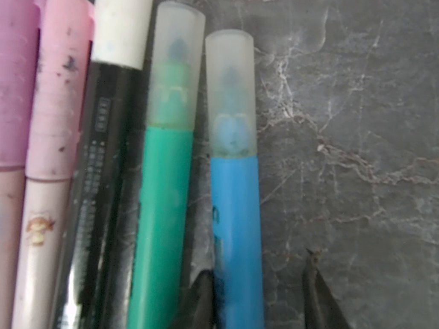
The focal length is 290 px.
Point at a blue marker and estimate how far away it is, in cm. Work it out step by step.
Location: (236, 230)
Edges: (212, 210), (259, 208)
Size in the image = √((259 - 212)² + (210 - 208)²) = 47 px
Actual size ≈ 1.4 cm
Depth = focal length · actual size / size in the image = 290 · 1.4 / 47 = 8.6 cm
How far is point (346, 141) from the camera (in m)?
0.098
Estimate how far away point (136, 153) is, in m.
0.101
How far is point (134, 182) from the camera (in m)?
0.102
